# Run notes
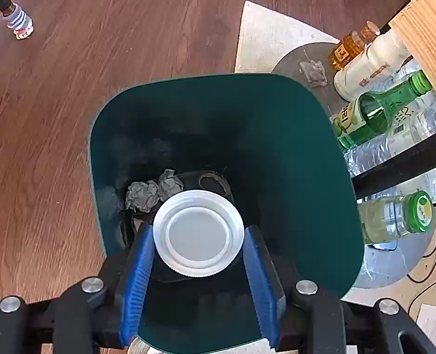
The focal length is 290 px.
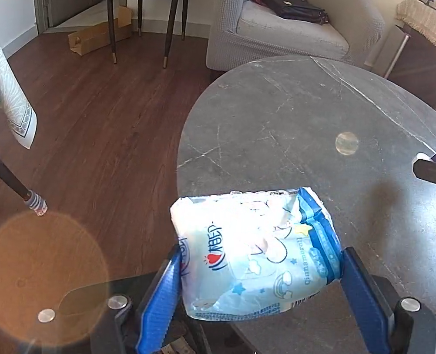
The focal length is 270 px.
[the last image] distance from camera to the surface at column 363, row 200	8.0 inches
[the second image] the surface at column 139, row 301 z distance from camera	3.1 inches
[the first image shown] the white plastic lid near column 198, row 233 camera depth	5.0 inches
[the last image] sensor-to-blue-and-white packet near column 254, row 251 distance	4.0 inches
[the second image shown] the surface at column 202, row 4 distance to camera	54.2 inches
